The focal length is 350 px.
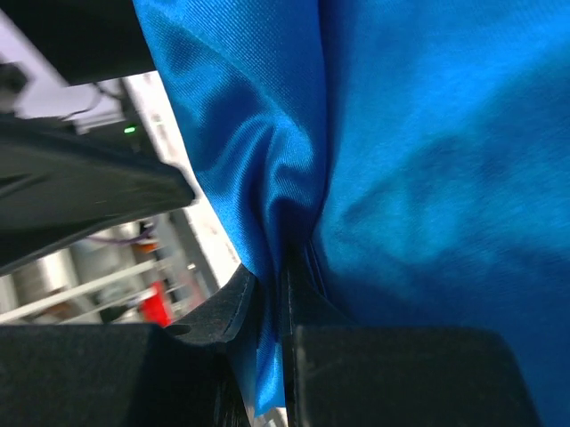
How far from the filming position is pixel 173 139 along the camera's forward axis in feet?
1.029

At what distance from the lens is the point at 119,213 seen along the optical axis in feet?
0.314

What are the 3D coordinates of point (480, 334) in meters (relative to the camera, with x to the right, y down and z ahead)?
(0.018, 0.011, 0.033)

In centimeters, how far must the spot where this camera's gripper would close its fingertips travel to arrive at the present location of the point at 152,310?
100.0

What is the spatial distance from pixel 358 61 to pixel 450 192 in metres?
0.039

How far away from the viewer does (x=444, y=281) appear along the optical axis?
0.265 feet

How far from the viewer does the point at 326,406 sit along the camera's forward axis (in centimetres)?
2.9

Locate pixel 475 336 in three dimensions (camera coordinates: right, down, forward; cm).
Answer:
(1.8, 1.1, 3.3)

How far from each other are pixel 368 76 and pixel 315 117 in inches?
0.78

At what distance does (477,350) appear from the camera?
0.105ft

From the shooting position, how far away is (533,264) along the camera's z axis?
0.062 metres

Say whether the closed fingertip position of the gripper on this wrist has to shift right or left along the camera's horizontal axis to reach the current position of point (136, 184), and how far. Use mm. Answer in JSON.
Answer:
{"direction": "left", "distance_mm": 32}

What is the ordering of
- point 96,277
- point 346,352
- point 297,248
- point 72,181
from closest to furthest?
1. point 346,352
2. point 72,181
3. point 297,248
4. point 96,277

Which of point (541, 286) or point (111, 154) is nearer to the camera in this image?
point (541, 286)

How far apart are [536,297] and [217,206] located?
90mm

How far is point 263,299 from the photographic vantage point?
12.4 cm

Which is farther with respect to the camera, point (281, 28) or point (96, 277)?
point (96, 277)

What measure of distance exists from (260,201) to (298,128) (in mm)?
30

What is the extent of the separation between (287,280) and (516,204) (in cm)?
6.8

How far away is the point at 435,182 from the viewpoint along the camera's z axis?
0.247ft

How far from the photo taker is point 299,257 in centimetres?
12.9

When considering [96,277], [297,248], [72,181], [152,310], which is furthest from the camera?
[96,277]

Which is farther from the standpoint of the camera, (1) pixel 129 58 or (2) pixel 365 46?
(1) pixel 129 58

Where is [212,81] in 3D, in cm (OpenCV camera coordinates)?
(-2.1, -3.8, 9.8)

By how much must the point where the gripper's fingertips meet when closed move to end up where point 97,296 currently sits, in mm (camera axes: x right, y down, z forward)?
(-1144, 473, 1949)

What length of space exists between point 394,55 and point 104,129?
0.468 metres

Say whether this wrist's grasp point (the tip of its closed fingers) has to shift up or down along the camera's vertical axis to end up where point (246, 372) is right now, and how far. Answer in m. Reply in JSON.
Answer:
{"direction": "down", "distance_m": 0.018}
